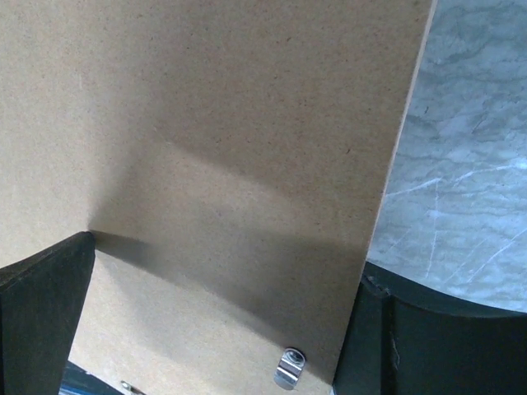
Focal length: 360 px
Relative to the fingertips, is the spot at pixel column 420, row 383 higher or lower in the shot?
Lower.
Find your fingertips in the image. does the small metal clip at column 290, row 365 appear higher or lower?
Lower.
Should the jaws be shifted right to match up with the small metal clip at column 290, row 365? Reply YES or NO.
YES.
